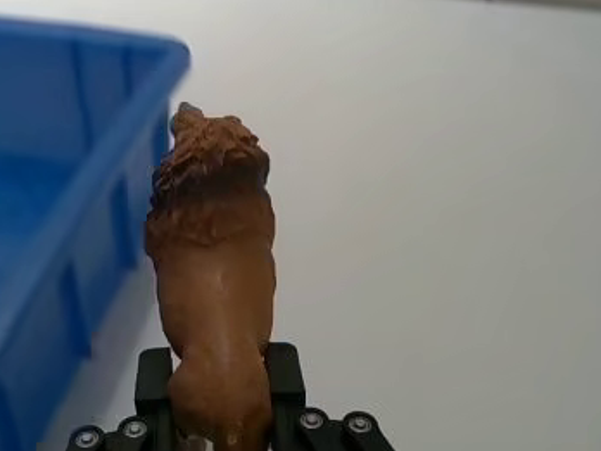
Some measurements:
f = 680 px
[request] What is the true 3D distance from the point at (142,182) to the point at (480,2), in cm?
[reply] ~34.2 centimetres.
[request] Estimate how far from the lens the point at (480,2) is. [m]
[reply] ~0.507 metres.
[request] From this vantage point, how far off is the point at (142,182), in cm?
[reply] ~26.2 centimetres.
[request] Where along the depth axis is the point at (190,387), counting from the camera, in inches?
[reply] ~6.0 inches.
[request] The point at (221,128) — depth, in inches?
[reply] ~6.8 inches.
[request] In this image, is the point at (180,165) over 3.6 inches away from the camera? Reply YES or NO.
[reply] YES.
